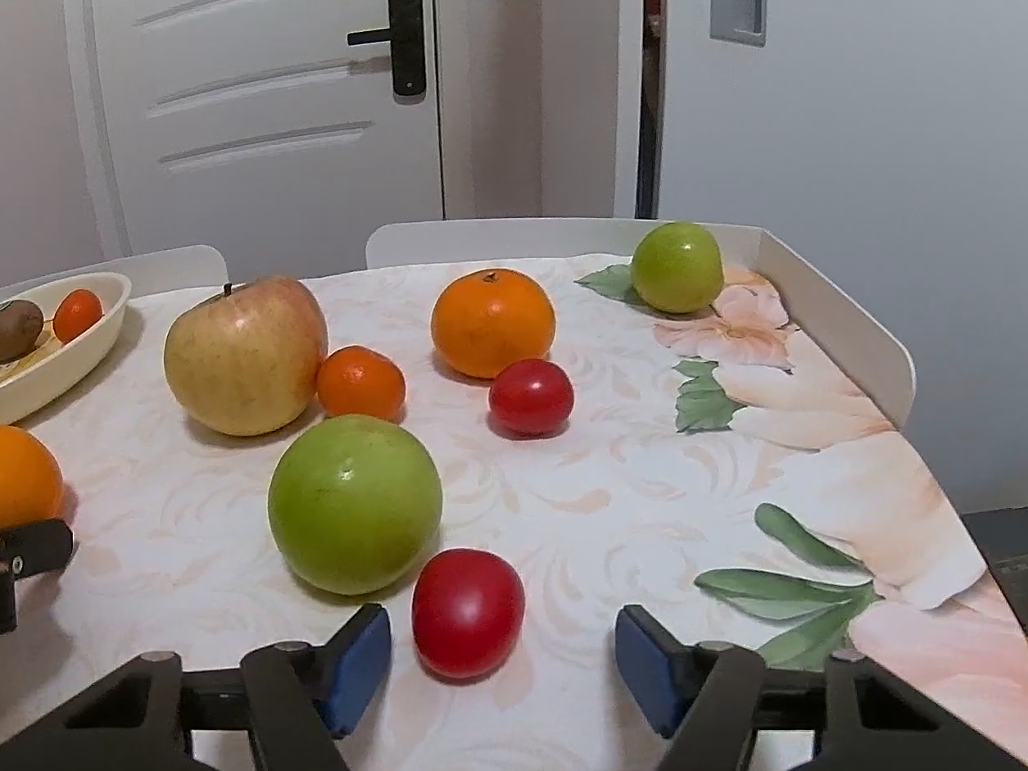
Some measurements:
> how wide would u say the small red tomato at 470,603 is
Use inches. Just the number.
1.1
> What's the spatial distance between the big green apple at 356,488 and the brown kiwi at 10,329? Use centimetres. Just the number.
34.3
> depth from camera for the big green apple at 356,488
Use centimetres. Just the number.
16.0
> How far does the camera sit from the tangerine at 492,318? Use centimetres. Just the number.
25.9
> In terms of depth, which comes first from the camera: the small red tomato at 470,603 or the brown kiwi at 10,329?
small red tomato
